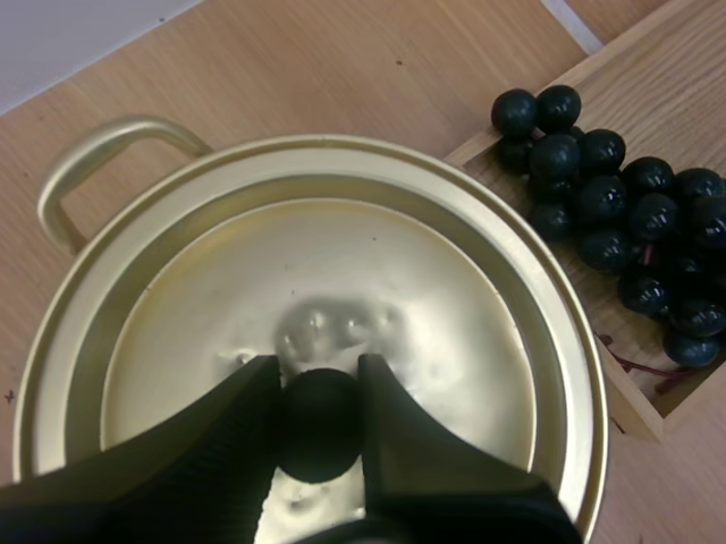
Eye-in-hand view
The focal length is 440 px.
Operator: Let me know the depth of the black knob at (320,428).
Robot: Around 11.6 cm
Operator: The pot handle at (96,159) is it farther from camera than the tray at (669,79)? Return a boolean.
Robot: False
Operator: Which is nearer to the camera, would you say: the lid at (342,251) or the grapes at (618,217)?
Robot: The lid
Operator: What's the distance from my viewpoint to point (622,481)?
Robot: Around 21.2 cm
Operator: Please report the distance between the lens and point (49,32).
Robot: Around 22.0 cm
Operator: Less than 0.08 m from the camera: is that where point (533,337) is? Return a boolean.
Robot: False
